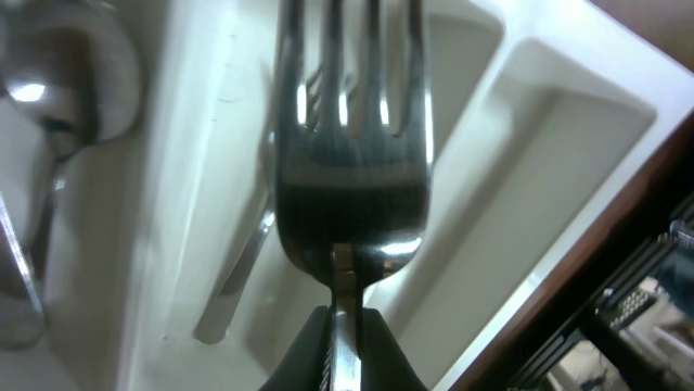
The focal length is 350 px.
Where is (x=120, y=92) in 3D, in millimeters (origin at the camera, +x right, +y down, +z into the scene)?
(-82, -37, 129)

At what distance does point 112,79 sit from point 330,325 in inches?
4.52

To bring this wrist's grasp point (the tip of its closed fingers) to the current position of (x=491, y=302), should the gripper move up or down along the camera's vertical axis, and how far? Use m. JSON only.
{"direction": "down", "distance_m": 0.035}

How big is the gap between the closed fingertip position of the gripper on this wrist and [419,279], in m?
0.177

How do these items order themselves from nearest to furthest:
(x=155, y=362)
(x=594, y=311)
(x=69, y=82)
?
1. (x=69, y=82)
2. (x=155, y=362)
3. (x=594, y=311)

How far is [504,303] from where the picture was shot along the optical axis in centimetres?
22.1

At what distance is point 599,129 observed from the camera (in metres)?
0.181

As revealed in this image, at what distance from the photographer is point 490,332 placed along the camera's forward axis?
0.769 ft

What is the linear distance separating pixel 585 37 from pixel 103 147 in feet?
0.646

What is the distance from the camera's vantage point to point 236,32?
142 mm

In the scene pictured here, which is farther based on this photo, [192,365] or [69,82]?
[192,365]

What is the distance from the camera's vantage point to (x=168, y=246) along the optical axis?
18.6cm

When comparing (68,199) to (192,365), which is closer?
(68,199)

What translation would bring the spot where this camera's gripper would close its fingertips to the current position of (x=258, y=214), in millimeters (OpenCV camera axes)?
(-46, -24, 96)

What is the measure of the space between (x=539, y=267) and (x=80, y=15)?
243 millimetres

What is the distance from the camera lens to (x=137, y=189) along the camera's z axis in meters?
0.159

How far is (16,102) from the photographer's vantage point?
130 millimetres

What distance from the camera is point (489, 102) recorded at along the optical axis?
0.194 metres

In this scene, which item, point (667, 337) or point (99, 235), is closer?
point (99, 235)

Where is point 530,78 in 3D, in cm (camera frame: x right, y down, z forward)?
(9.8, -6.0, 18.3)

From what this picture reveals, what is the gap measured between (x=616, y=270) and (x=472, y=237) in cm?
17.6

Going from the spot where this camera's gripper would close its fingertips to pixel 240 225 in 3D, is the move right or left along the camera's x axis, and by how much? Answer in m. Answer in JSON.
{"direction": "left", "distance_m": 0.056}

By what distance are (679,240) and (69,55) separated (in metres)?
0.417

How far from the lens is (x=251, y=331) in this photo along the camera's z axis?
240mm

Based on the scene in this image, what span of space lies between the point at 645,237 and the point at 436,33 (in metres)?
0.283

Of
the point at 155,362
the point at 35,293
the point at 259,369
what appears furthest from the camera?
the point at 259,369

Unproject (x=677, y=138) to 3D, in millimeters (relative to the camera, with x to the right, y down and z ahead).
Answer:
(247, -41, 258)
